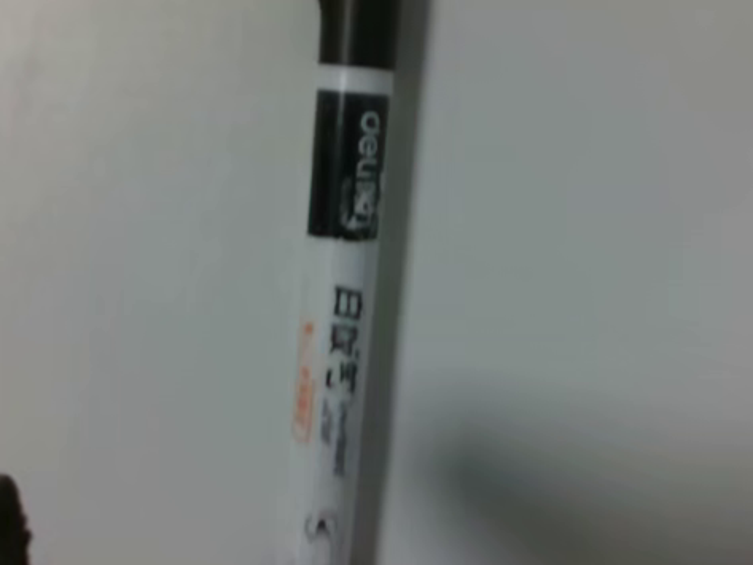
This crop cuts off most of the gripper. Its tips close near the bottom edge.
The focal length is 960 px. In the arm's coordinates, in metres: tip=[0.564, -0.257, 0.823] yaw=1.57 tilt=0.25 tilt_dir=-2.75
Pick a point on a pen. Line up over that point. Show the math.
Pen: pixel (346, 274)
Spot straight below the gripper: (419, 376)
Offset right in the picture ≈ -0.014 m
Offset up in the picture ≈ 0.024 m
Picture right, in the arm's axes = (cos(yaw), sin(yaw)) = (cos(1.57), sin(1.57)) = (0.001, 1.000)
Picture up, in the arm's axes = (-sin(yaw), cos(yaw)) = (-1.000, 0.001)
Move = offset right * picture right + offset up * picture up = -0.014 * (0.001, 1.000) + 0.024 * (-1.000, 0.001) = (-0.024, -0.014) m
New position = tip + move = (0.564, -0.257) + (-0.024, -0.014) = (0.540, -0.271) m
Length of the move = sqrt((-0.024)^2 + (-0.014)^2) = 0.028 m
Lined up before the move (within 0.02 m)? 0.028 >= 0.02, so no
